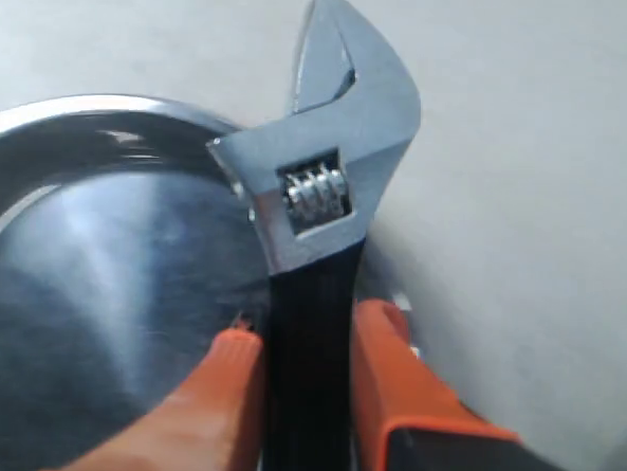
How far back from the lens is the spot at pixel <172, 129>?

22.1 cm

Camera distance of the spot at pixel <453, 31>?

24.5 cm

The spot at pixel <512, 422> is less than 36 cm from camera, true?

Yes

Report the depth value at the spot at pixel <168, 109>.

21.5 cm

